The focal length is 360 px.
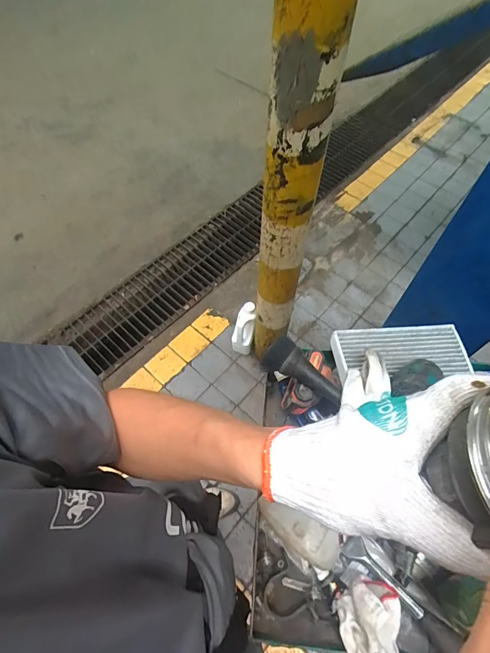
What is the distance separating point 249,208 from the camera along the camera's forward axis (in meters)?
2.381

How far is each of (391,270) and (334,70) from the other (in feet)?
5.388

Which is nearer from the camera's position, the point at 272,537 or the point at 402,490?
the point at 402,490

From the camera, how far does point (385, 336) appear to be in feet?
2.144

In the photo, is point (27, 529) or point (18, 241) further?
point (18, 241)

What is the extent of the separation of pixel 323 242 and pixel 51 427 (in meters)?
2.083

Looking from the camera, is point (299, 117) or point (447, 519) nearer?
point (447, 519)

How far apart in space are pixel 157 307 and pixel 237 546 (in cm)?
121.2

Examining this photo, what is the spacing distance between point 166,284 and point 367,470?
1962 mm

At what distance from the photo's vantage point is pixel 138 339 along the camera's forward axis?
73.18 inches

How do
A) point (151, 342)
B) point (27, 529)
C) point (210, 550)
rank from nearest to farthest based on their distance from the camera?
point (27, 529) → point (210, 550) → point (151, 342)

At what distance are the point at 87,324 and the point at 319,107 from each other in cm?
160.5

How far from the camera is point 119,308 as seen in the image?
6.483ft

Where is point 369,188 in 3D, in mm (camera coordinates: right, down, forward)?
(892, -987, 2540)

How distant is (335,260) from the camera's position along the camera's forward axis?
206.6 cm

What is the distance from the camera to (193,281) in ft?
6.852

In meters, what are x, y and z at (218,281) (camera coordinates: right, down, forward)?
(-0.153, -0.262, 2.069)

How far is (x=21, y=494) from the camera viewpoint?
21.5 cm

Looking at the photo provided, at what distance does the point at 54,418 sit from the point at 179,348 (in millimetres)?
1502

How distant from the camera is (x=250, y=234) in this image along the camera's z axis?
7.371 ft

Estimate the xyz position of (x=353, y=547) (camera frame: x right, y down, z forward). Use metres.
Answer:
(0.160, 0.327, 0.525)

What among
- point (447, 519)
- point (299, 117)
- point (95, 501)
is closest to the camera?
point (447, 519)

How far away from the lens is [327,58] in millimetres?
623
